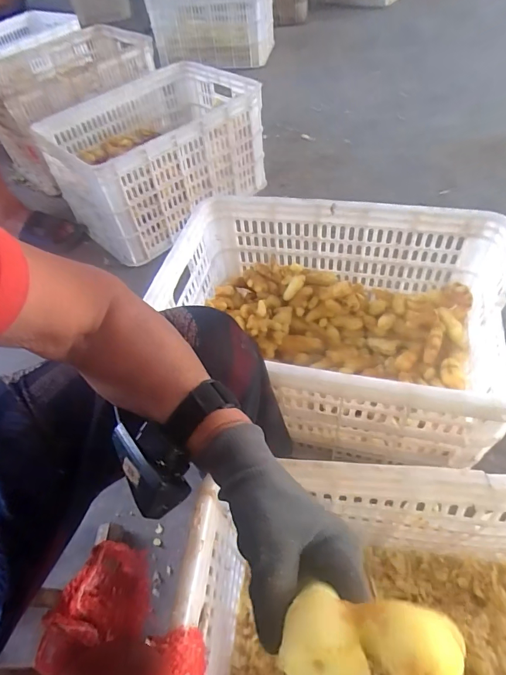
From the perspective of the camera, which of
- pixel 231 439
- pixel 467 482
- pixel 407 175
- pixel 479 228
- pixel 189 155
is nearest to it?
pixel 231 439

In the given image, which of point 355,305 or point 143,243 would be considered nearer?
point 355,305

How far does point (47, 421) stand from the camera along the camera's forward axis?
14.07 inches

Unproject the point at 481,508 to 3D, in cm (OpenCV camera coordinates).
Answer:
(23.4, 17.5, 41.5)

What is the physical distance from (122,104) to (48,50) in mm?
581

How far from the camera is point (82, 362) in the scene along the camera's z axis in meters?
0.332

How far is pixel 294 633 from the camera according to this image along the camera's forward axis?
0.178 meters

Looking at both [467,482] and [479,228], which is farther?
[479,228]

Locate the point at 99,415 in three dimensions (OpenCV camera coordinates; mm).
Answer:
(-138, 70, 364)

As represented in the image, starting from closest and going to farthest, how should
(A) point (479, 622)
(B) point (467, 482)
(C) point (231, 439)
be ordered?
(C) point (231, 439), (B) point (467, 482), (A) point (479, 622)

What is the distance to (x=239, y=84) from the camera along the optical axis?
1.080m

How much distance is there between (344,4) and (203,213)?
219.4cm

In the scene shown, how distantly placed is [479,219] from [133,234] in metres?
0.754

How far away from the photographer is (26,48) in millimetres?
1488

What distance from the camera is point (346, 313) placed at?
2.615 feet

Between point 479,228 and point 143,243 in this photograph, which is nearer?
point 479,228

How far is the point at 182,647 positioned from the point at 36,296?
304mm

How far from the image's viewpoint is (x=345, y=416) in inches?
22.27

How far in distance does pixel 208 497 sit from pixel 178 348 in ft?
0.593

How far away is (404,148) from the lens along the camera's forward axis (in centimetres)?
118.3

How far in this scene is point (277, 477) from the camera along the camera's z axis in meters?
0.252

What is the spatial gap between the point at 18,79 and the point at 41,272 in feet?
4.731

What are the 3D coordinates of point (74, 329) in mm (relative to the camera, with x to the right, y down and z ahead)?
(-132, -6, 299)
